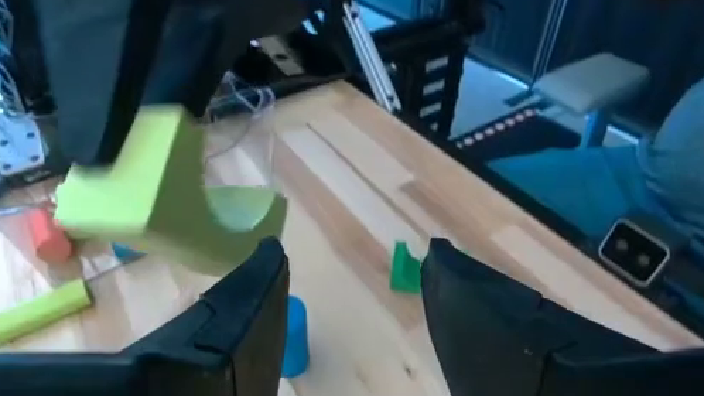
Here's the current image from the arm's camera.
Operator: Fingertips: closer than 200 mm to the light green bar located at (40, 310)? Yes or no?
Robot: No
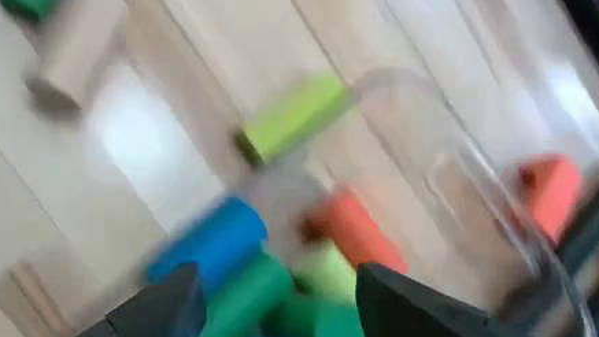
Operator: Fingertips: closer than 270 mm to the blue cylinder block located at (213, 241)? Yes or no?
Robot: Yes
